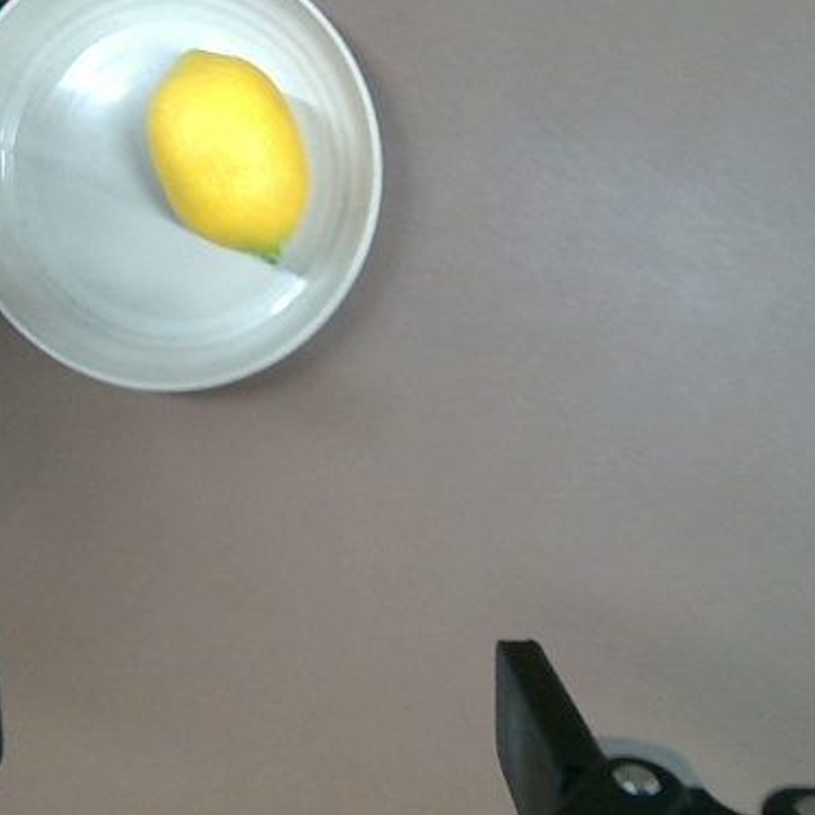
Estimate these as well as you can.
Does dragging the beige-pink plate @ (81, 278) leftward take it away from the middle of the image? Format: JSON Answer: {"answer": "yes"}
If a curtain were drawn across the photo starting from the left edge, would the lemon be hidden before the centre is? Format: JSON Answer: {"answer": "yes"}
